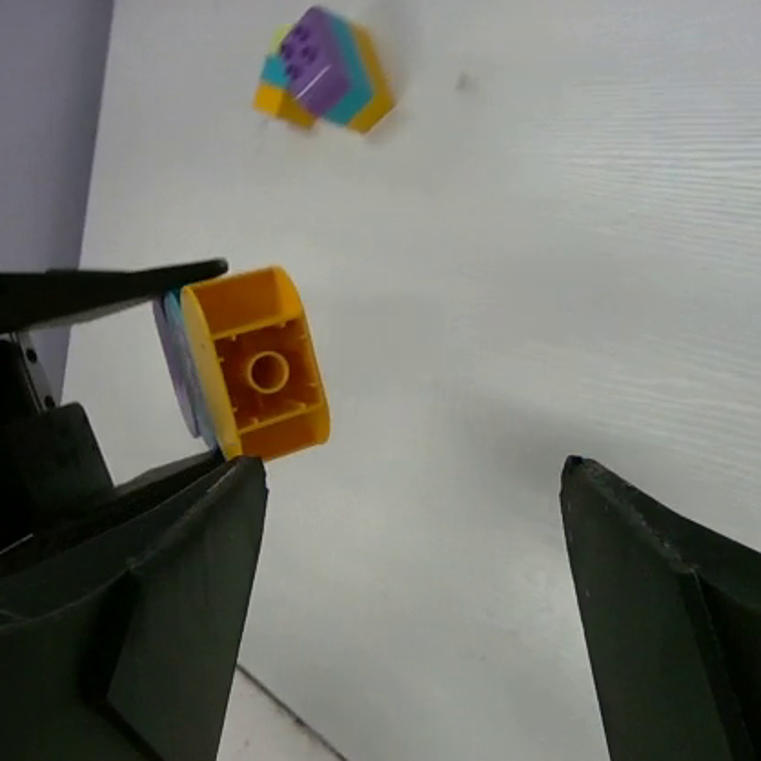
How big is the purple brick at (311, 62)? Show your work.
True size ≈ 5.4 cm
Edges: (297, 23), (329, 108)
Size in the image = √((329 - 297)² + (108 - 23)²) = 91 px
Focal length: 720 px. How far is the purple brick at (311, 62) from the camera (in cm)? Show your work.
Depth = focal length × true size / size in the image = 720 × 5.4 / 91 = 42.7 cm
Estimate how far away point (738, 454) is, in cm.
31.5
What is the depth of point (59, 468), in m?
0.26
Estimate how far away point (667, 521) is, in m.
0.10
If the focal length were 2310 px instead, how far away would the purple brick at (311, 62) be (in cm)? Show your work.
Depth = focal length × true size / size in the image = 2310 × 5.4 / 91 = 137.1 cm
